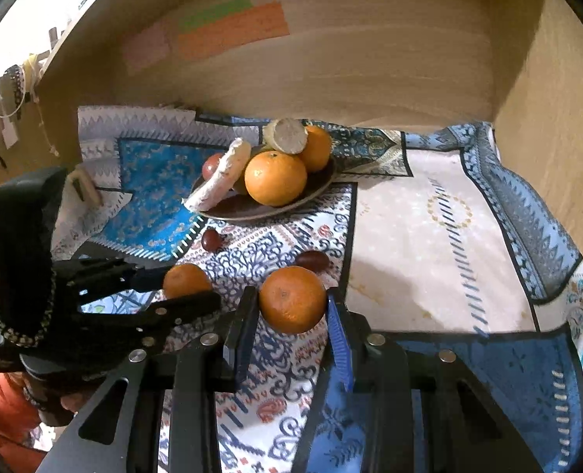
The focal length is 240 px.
Operator: Please compute the straight-line distance between the cloth-covered bench at column 433, row 219 and the point at column 215, row 363. Report lengths in centimeters.
Robot: 23.2 centimeters
Operator: Need depth of the plate at column 320, row 184 from the camera. Report lengths in centimeters.
Robot: 26.2 centimeters
Operator: So how far is the point at column 295, row 29 from the plate at column 320, row 184 (centimeters)?
Robot: 25.6 centimeters
Operator: At what distance from the camera does the cloth-covered bench at column 433, row 219 appear (centimeters)?
Robot: 21.5 centimeters
Operator: Which has the larger depth value, the point at column 290, row 174 or the point at column 249, row 100?
Robot: the point at column 249, row 100
Operator: What's the 3D distance the point at column 290, row 174 to the point at column 113, row 246 (centimeters)?
Robot: 26.5 centimeters
